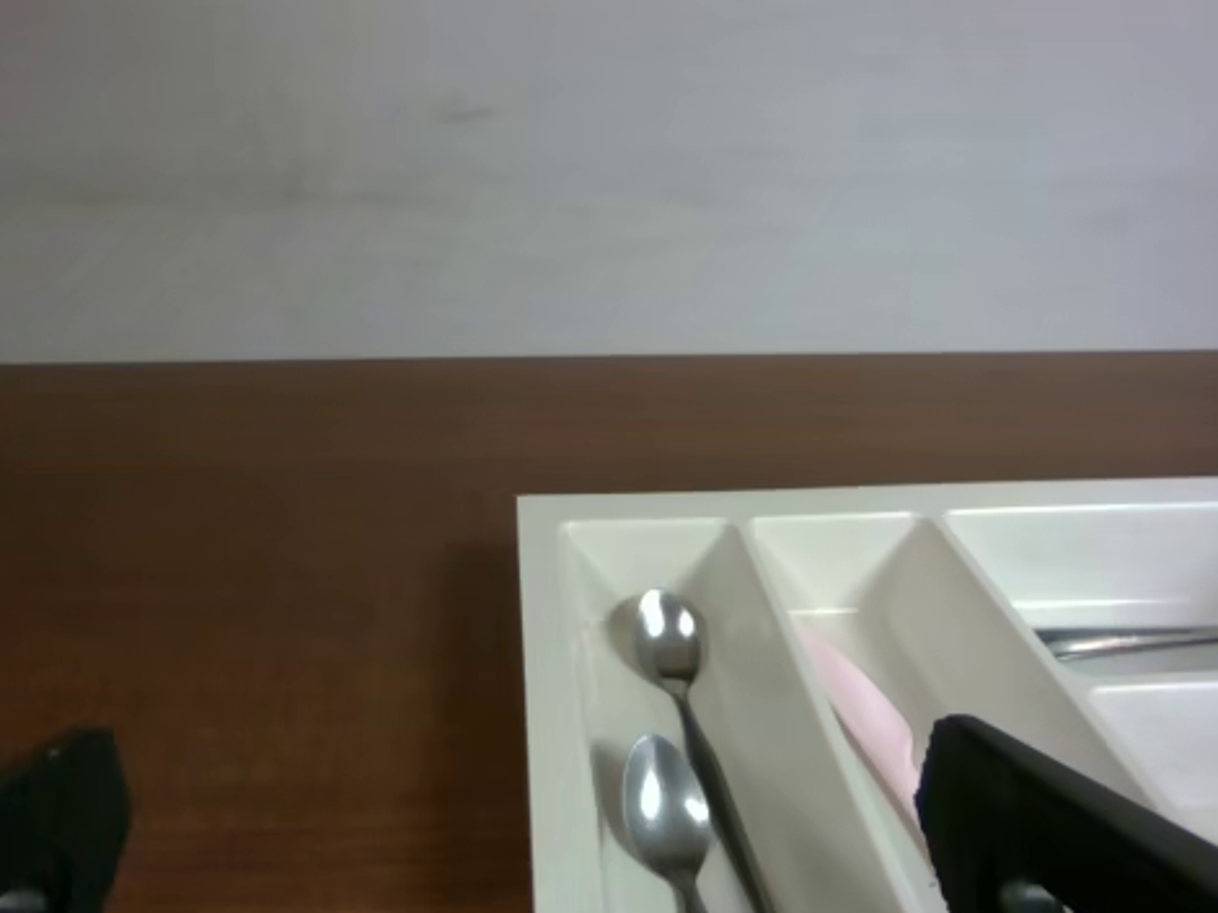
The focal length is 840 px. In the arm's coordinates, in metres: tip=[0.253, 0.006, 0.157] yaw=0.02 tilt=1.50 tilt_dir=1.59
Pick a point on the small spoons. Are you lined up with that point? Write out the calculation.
Small spoons: pixel (663, 779)
Spot straight below the gripper: below the image
Gap right in the image ~ 0.042 m
Gap up in the image ~ 0.118 m
Image right, in the arm's axes = (cos(yaw), sin(yaw)) = (cos(0.02), sin(0.02)) = (1.000, 0.020)
Image up, in the arm's axes = (-sin(yaw), cos(yaw)) = (-0.020, 1.000)
Move = gap right * image right + gap up * image up = 0.042 * (1.000, 0.020) + 0.118 * (-0.020, 1.000) = (0.040, 0.119) m
Target = tip + move = (0.253, 0.006) + (0.040, 0.119) = (0.293, 0.125) m
Length of the move = sqrt(0.040**2 + 0.119**2) = 0.126 m
Lined up (within 0.02 m)? 0.126 >= 0.02, so no
